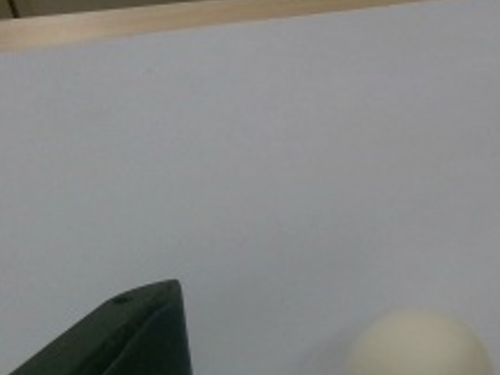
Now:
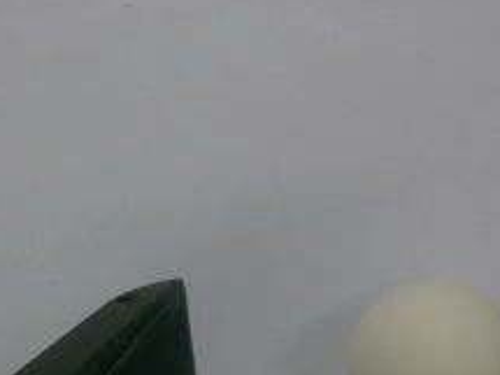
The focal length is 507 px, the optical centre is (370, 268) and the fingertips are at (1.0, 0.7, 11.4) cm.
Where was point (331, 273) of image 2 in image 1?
[325, 306]
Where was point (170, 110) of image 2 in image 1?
[182, 161]
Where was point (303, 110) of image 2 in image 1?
[301, 163]
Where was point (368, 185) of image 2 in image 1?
[359, 229]
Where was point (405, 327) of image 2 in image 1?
[392, 345]
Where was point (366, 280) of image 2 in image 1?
[358, 312]
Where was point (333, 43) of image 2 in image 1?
[330, 104]
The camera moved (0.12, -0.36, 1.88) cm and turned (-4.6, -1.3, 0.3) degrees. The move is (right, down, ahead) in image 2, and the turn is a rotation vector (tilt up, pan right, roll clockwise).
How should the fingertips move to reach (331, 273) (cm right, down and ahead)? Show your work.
Match in image 1: (325, 306)
Lens distortion: small
With the camera's turn undone = (325, 306) rotated by (4.6, 1.3, -0.3) degrees = (337, 265)
Disparity in y = 265 - 273 = -8 px, too small to triangulate
Depth by eye ≈ 15.5 cm
Right of the camera = (x - centre x) * depth / focal length = (331 - 370) * 15.5 / 507 = -1.2 cm
Down from the camera = (y - centre y) * depth / focal length = (273 - 268) * 15.5 / 507 = 0.2 cm
From the fingertips = (right, down, depth) - fingertips = (-1.2, 0.2, 15.5) - (1.0, 0.7, 11.4) = (-2.2, -0.5, 4.1) cm
Is that point where the fingertips would close? no
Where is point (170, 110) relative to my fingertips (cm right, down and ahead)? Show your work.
Match in image 1: (182, 161)
Lens distortion: small
With the camera's turn undone = (182, 161) rotated by (4.6, 1.3, -0.3) degrees = (191, 120)
Disparity in x = 191 - 170 = 21 px
Pixels from centre = 191 - 370 = -179 px
Depth = (focal length * move right - pixels from centre * move ahead) / disparity = (507 * 0.12 - (-179) * 1.88) / 21 = (60.84 - (-336.52)) / 21 = 397.36 / 21 = 18.9 cm
Right of the camera = (x - centre x) * depth / focal length = (170 - 370) * 18.9 / 507 = -7.5 cm
Down from the camera = (y - centre y) * depth / focal length = (110 - 268) * 18.9 / 507 = -5.9 cm
From the fingertips = (right, down, depth) - fingertips = (-7.5, -5.9, 18.9) - (1.0, 0.7, 11.4) = (-8.5, -6.6, 7.5) cm
Is that point where the fingertips would close? no
